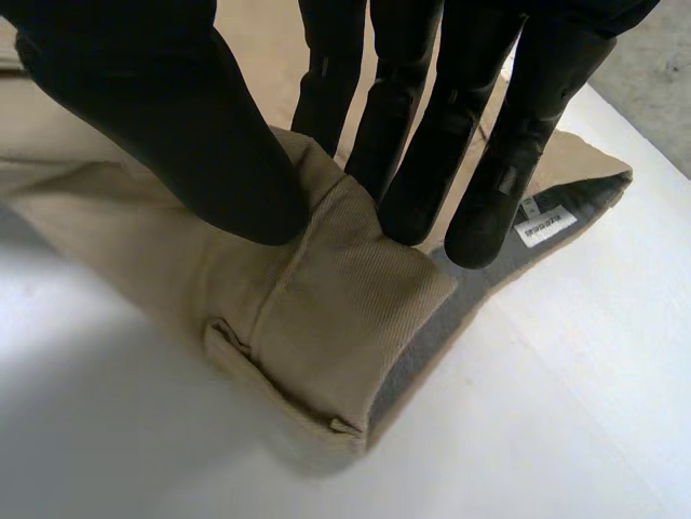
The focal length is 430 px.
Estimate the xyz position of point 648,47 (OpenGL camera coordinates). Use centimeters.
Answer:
(41.8, 28.4, -57.4)

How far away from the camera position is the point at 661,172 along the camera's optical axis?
50.3 cm

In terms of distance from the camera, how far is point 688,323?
0.309m

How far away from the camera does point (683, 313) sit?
31.1 centimetres

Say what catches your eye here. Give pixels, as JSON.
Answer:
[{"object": "waistband", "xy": [324, 314]}, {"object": "white label", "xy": [546, 228]}]

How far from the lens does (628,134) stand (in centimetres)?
52.7

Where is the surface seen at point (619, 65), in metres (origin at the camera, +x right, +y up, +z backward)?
(0.397, 0.273, -0.603)

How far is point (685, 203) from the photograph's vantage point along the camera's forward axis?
45.3 cm

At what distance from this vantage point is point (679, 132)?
578 mm

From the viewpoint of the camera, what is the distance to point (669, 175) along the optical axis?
0.514 metres

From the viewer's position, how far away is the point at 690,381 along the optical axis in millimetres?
274
